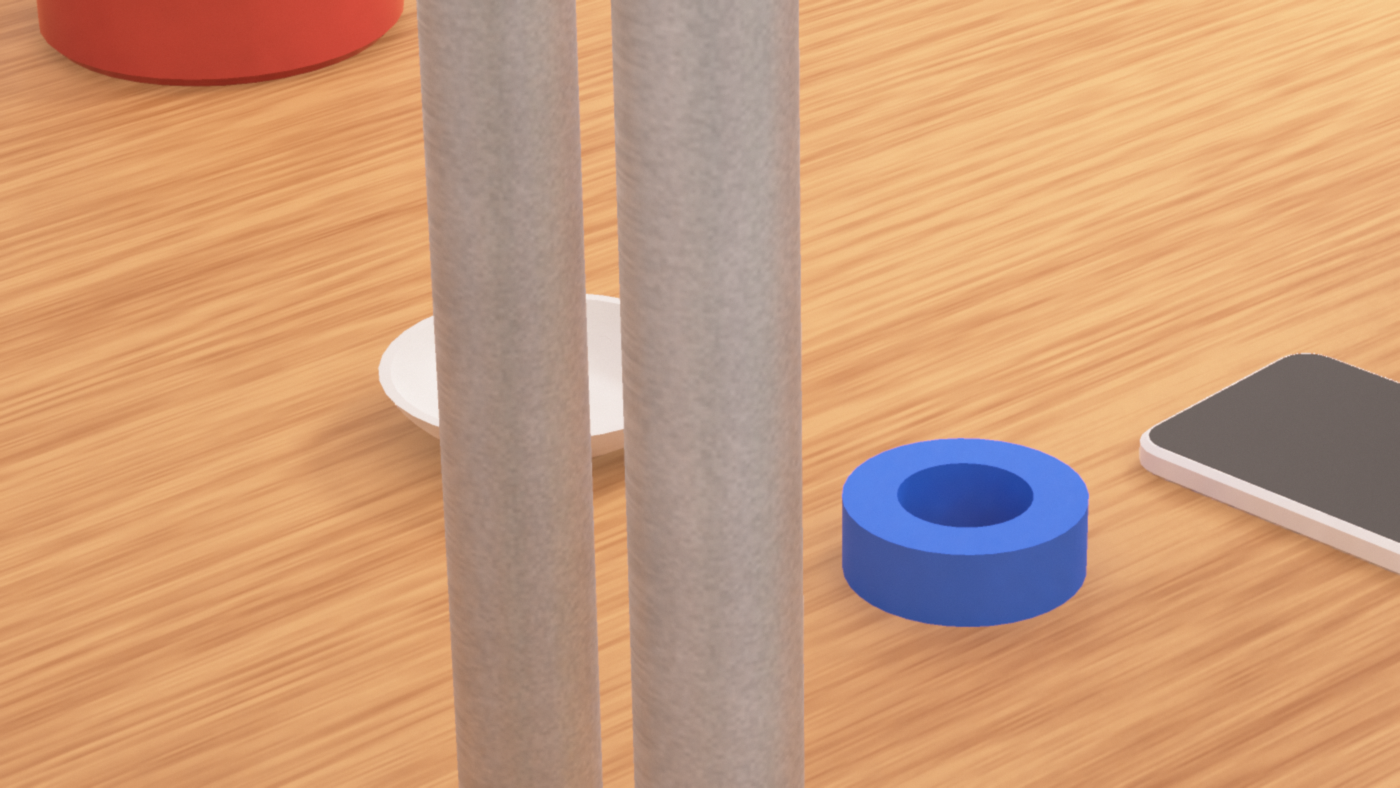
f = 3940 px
Of the two, point (x=810, y=470) and point (x=90, y=46), the one nearest the camera is point (x=810, y=470).
Of point (x=537, y=357) and point (x=1028, y=579), the one with the larger depth is point (x=1028, y=579).
Point (x=1228, y=190) appears at a camera distance of 44.2 inches.
The depth of point (x=411, y=179) is 44.9 inches.
The distance separating point (x=1228, y=190) and point (x=411, y=179) is roughly 9.2 inches.
The distance between the camera and point (x=1074, y=720) comes out to 34.2 inches.
